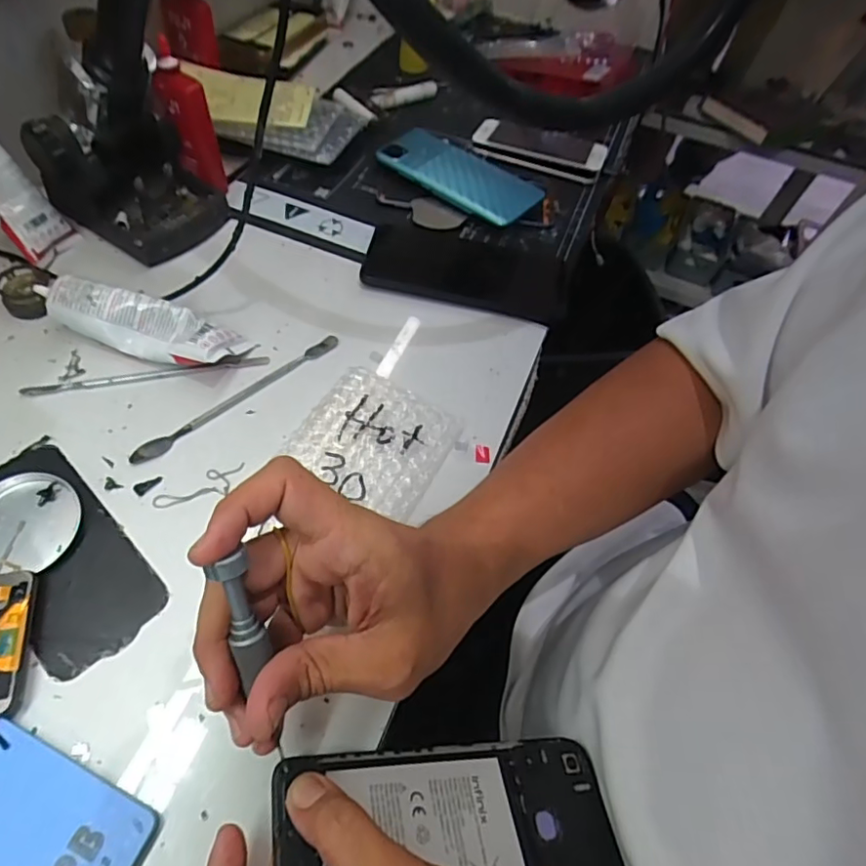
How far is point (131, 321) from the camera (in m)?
0.40
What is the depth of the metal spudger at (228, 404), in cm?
40.4
